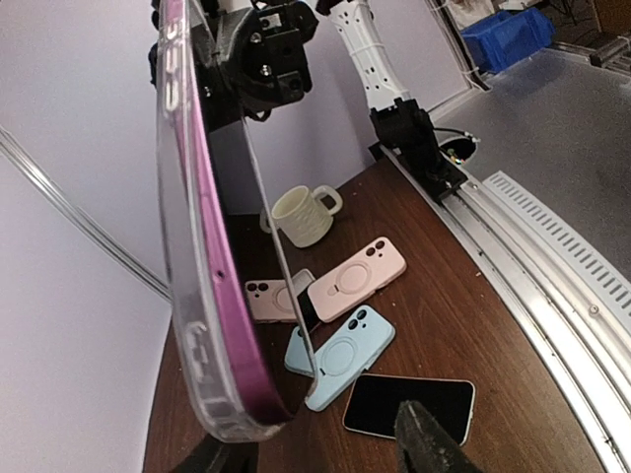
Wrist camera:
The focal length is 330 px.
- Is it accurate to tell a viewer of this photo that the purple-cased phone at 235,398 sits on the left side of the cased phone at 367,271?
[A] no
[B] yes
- B
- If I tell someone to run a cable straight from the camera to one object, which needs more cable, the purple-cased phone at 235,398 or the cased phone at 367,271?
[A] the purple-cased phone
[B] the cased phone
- B
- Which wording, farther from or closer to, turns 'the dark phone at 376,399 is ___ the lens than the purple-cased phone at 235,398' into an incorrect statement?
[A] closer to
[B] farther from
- A
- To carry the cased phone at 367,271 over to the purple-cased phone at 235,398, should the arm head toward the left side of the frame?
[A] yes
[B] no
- A
